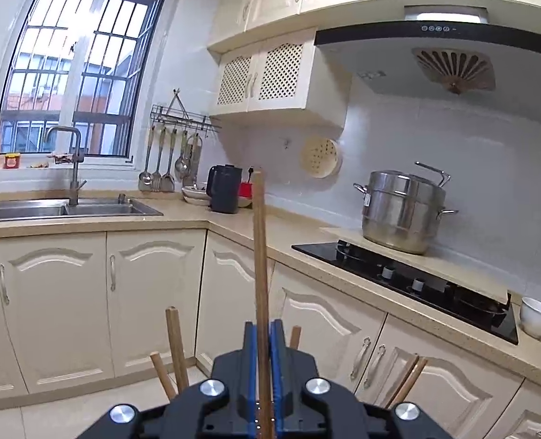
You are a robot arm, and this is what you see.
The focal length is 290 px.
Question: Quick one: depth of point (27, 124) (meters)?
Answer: 1.037 meters

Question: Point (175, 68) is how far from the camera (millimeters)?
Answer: 1434 millimeters

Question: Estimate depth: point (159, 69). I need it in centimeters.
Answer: 137.6 centimeters

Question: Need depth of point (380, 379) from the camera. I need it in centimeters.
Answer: 66.2 centimeters

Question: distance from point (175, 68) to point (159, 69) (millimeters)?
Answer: 97 millimeters

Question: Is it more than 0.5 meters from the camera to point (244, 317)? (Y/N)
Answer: Y

